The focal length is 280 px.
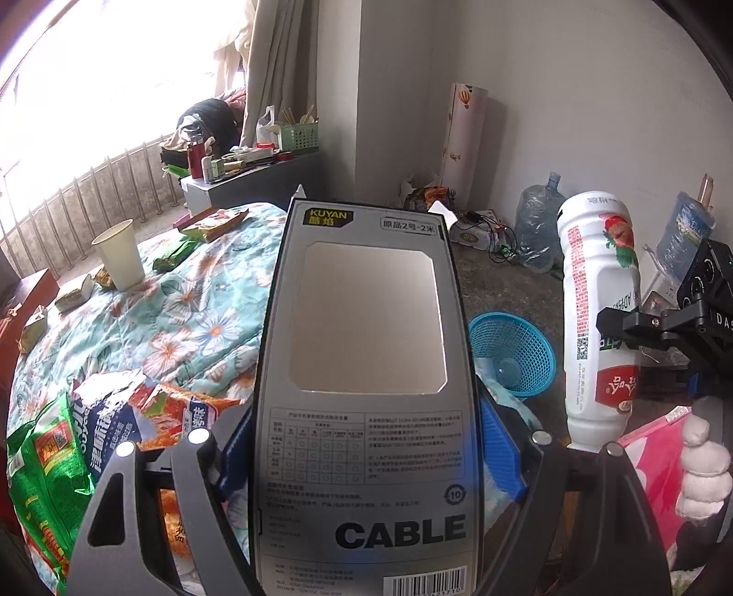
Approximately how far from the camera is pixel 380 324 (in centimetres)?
10.2

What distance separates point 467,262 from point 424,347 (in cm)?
124.1

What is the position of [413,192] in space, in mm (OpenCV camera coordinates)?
(238, -588, 1335)

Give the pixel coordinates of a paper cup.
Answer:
[118, 255]

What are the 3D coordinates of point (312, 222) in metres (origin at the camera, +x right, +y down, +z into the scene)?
(-0.025, -0.039, 0.121)

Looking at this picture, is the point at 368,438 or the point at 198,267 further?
the point at 198,267

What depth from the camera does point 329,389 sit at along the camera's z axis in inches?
3.46

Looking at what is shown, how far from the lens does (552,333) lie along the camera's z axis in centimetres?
94.0

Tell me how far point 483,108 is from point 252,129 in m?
1.114

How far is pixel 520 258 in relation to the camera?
1.248 meters

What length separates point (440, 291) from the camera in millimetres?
113

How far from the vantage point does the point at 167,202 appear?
1714mm

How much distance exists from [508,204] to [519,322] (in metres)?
1.014

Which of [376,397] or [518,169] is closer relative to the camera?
[376,397]

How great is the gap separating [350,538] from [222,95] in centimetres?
205.7

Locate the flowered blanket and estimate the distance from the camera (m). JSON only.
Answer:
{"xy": [192, 321], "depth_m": 0.266}

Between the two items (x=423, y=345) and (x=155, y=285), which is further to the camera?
(x=155, y=285)

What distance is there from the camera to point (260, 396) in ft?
0.274

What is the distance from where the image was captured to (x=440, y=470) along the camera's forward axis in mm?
78

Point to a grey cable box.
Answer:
[367, 367]
